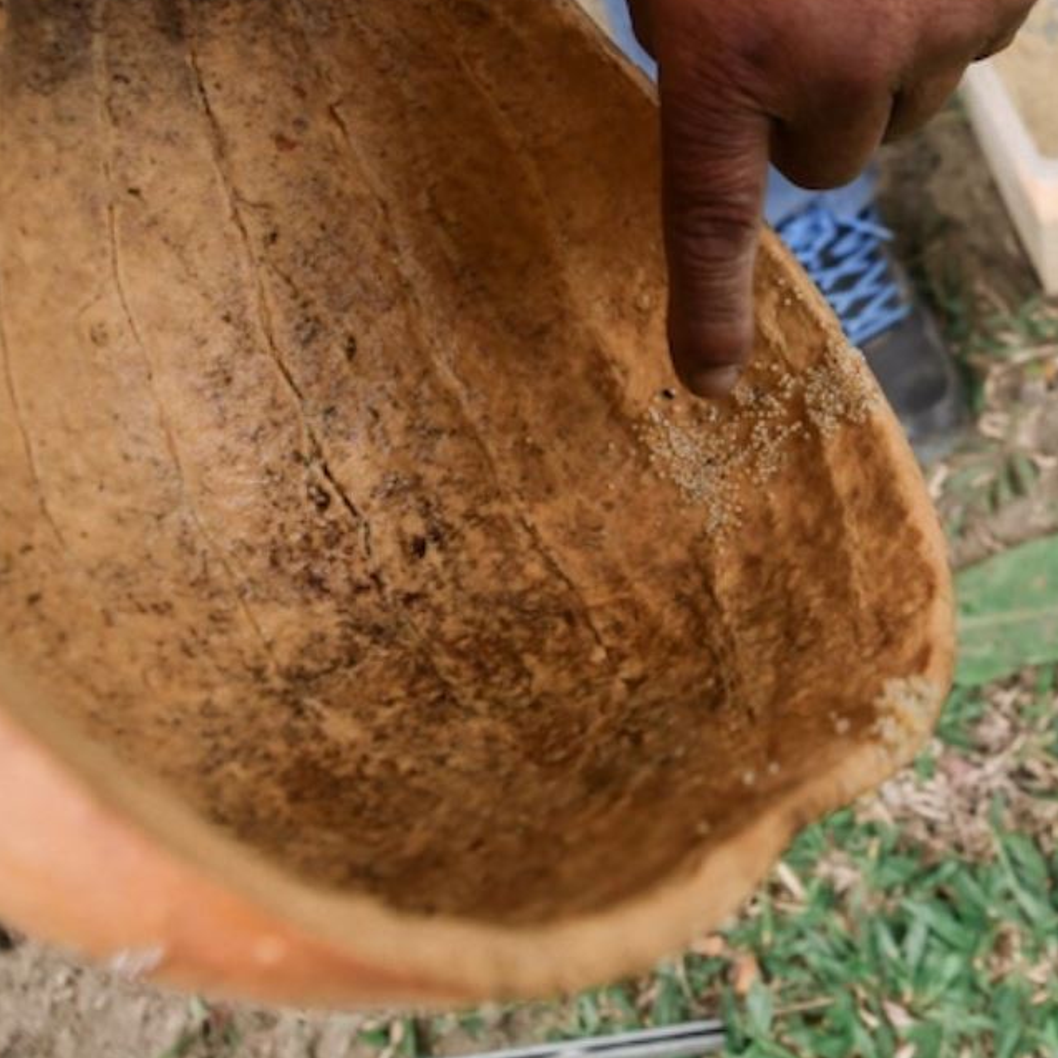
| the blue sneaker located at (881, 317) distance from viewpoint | 116.0 cm |
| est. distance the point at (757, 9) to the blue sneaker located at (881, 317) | 56.7 cm |
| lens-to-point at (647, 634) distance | 71.0 cm |
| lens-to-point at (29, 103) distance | 69.1 cm |
